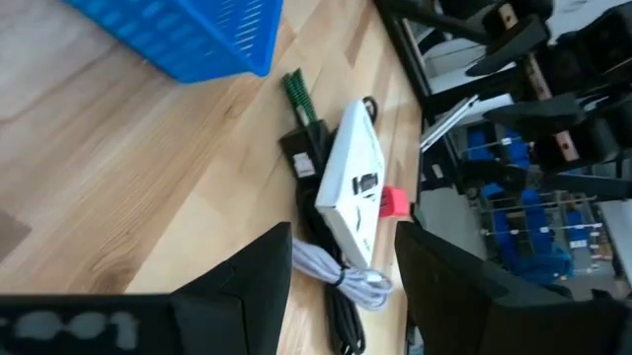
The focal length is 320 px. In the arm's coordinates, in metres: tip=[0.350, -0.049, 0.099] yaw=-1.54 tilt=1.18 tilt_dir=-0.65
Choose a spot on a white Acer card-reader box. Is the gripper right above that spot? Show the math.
White Acer card-reader box: pixel (352, 177)
Going straight down, the gripper lands at: (168, 268)
Gap right in the image: about 0.098 m
Gap up in the image: about 0.076 m
Image right, in the arm's axes = (cos(yaw), sin(yaw)) = (cos(-1.54), sin(-1.54)) = (0.031, -1.000)
Image up, in the arm's axes = (-sin(yaw), cos(yaw)) = (1.000, 0.031)
Move = gap right * image right + gap up * image up = 0.098 * (0.031, -1.000) + 0.076 * (1.000, 0.031) = (0.079, -0.096) m
Goal = tip + move = (0.350, -0.049) + (0.079, -0.096) = (0.429, -0.145) m
Distance to move = sqrt(0.079^2 + (-0.096)^2) = 0.124 m
Lined up (within 0.02 m)? 0.124 >= 0.02, so no
